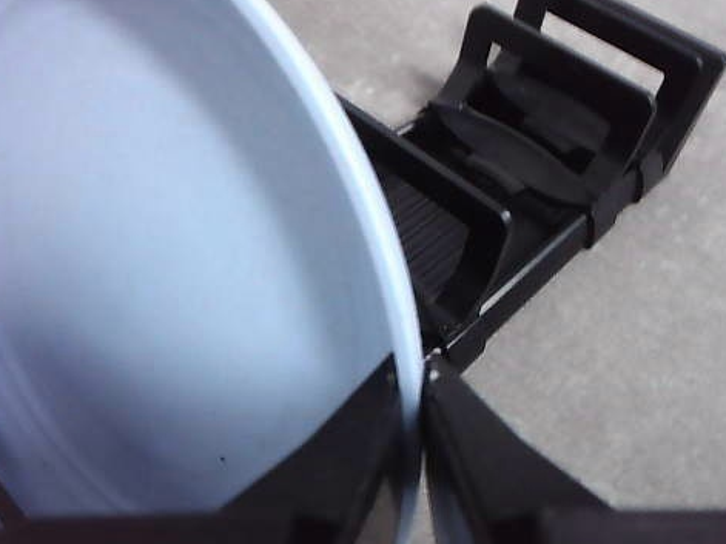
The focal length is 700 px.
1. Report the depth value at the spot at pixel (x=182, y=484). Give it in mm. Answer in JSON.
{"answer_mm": 176}
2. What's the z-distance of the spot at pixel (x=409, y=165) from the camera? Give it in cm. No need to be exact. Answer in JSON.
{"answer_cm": 28}
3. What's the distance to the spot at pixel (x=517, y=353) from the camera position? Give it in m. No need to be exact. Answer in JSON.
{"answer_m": 0.31}
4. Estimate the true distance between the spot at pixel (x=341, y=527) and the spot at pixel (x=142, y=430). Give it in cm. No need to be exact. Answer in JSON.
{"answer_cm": 11}
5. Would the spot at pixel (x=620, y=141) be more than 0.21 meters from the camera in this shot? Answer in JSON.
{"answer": true}
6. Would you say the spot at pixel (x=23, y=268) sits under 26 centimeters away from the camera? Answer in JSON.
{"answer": true}
